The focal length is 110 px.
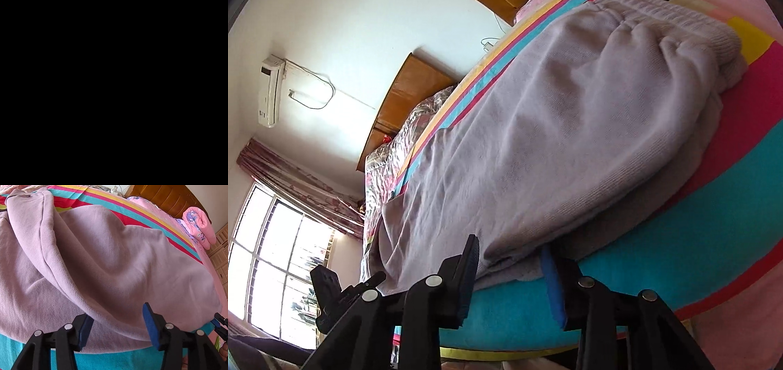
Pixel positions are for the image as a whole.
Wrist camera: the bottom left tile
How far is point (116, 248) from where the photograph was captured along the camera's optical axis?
0.559ft

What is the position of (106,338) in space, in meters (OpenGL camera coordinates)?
(-0.010, -0.074, -0.118)

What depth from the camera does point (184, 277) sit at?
10.17 inches

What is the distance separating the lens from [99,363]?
0.10m

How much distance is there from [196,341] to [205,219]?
1636mm

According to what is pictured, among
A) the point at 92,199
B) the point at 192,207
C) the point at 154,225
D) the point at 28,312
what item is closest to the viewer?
the point at 28,312

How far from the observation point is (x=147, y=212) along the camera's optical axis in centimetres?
42.5

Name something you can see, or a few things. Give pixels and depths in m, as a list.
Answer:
- folded pink floral quilt (201, 228): 0.980 m
- wooden headboard (165, 191): 0.996 m
- striped blanket (102, 362): 0.104 m

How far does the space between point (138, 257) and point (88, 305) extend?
0.15 m

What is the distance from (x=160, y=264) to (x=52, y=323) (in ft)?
0.76

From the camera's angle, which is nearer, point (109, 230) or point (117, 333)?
point (117, 333)

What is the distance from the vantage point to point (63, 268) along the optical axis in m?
0.09

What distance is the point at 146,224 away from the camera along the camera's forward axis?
335mm

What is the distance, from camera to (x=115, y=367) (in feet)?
0.35

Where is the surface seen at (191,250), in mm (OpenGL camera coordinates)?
(426, 154, -484)

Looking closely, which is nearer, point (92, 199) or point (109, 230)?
point (109, 230)

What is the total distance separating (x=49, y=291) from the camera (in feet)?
0.38

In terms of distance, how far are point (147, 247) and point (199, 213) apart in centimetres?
156.1
